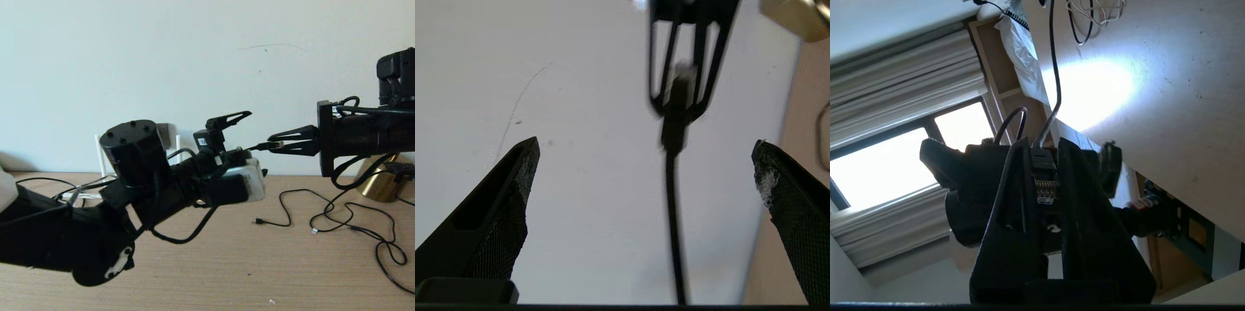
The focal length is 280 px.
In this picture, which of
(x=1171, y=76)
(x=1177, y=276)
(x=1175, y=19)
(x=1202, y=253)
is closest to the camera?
(x=1175, y=19)

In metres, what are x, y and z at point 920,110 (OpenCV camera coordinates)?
(-0.995, -0.377, 2.304)

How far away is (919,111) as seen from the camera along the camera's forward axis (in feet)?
7.61

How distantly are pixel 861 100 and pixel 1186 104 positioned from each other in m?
2.35

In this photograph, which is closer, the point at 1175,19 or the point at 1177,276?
the point at 1175,19

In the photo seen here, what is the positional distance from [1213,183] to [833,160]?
2864mm

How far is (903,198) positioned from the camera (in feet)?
8.26

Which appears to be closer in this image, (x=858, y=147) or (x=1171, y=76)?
(x=1171, y=76)

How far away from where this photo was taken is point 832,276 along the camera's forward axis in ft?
7.46

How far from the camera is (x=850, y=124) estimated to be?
2138 mm

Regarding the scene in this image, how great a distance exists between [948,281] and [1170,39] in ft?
9.22

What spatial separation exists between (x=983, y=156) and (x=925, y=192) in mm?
2570

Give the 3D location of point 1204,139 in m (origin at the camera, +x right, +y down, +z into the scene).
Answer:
(0.246, -0.024, 0.427)

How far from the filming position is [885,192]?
259.8 cm

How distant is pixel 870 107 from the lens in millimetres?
2146

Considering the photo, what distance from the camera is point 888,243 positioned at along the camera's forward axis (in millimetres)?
2633

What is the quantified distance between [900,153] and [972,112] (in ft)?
2.56

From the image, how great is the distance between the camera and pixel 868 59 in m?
2.08

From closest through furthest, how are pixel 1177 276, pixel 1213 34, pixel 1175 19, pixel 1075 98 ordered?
pixel 1213 34
pixel 1175 19
pixel 1075 98
pixel 1177 276

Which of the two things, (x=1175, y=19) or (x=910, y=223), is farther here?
(x=910, y=223)

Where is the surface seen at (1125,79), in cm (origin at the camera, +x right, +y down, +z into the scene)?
(17.4, -15.4, 57.3)

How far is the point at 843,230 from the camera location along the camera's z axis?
2.48 m

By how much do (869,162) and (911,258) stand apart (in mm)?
1055
